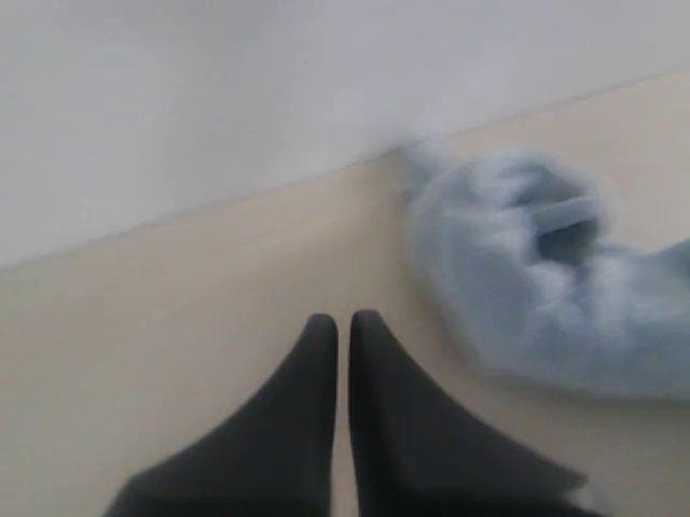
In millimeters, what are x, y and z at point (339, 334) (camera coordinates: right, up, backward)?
(-1, -19, -103)

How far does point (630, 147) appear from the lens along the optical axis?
2.125 ft

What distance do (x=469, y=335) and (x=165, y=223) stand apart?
290mm

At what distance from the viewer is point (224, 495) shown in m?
0.051

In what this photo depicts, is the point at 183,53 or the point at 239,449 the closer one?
the point at 239,449

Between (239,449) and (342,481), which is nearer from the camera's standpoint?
(239,449)

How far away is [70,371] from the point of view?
1.230 ft

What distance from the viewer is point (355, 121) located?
0.554 meters

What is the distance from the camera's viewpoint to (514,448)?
0.064 m

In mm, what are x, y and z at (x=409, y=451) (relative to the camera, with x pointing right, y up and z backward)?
(8, -26, -63)

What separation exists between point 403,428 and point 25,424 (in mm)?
355

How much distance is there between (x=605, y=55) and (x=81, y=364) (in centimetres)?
72.7

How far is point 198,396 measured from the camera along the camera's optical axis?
14.43 inches

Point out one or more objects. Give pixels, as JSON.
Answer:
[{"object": "towel", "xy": [539, 280]}]

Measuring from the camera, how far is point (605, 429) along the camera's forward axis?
0.369 m

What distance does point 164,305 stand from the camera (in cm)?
43.0

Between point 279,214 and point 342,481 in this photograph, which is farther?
point 279,214

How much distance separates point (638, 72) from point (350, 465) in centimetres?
75.6
